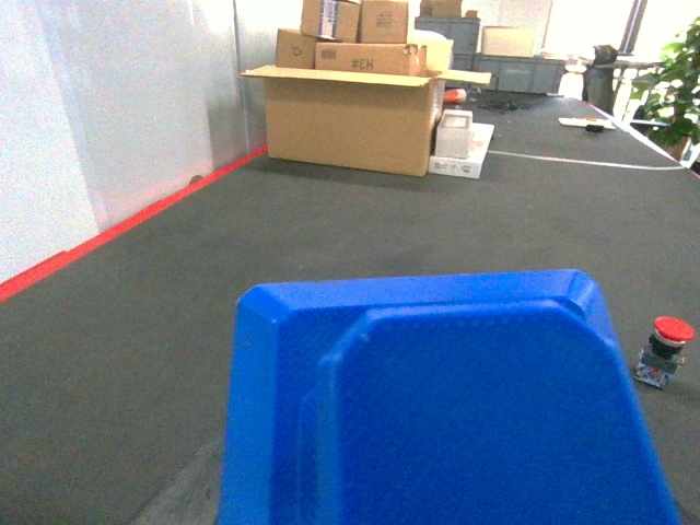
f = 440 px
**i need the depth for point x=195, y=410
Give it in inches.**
18.1 inches

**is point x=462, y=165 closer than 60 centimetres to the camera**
no

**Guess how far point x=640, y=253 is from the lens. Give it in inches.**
32.7 inches

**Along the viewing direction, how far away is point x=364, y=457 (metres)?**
0.053 metres

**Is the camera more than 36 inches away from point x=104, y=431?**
no

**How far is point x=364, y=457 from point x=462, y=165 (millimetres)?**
1204 millimetres

